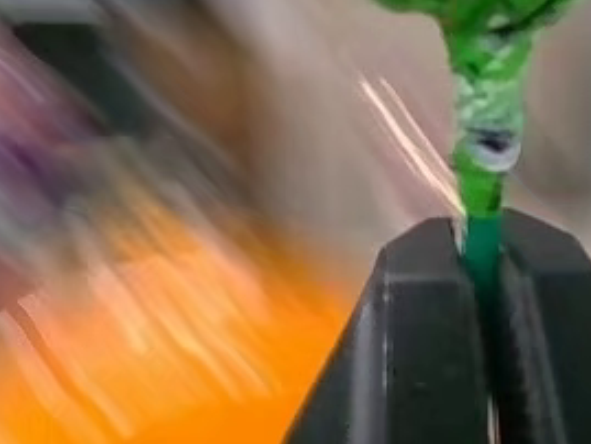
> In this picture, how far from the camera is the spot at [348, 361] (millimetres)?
69 mm.
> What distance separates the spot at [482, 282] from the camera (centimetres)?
Looks like 8.1 cm.
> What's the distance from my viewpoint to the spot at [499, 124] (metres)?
0.084 m, roughly.
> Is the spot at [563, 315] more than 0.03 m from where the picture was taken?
yes
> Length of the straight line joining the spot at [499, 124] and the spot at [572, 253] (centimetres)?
Around 1.5 cm, point to point.
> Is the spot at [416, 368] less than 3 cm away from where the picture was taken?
no
